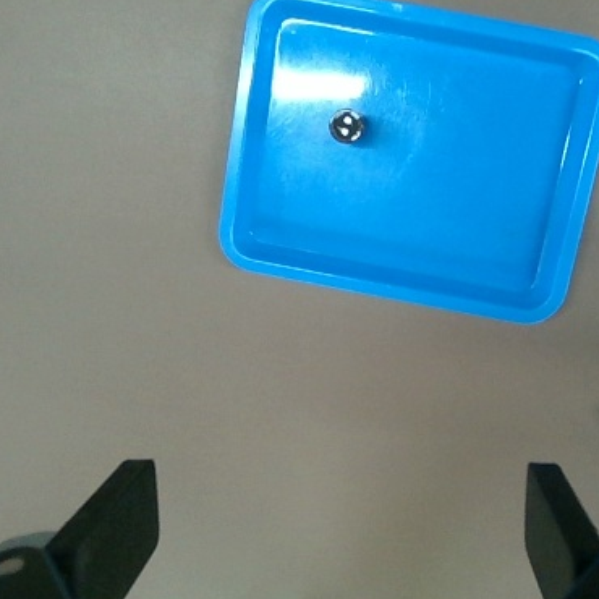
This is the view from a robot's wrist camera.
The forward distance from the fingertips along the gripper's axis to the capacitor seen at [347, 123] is 40.2 centimetres.
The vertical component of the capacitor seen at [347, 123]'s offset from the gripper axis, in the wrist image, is 14.8 centimetres up.
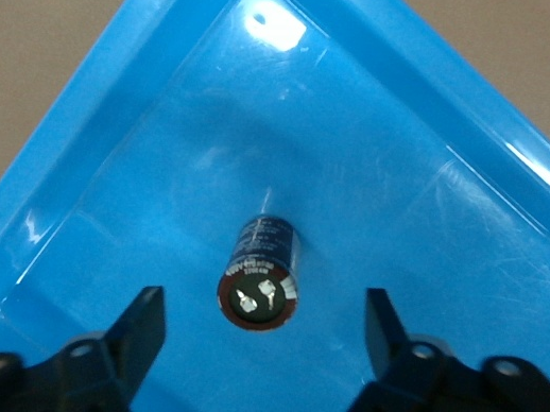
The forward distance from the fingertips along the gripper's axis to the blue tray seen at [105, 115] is 1.4 centimetres.
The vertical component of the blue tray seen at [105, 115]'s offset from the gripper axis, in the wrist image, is 8.1 centimetres up.
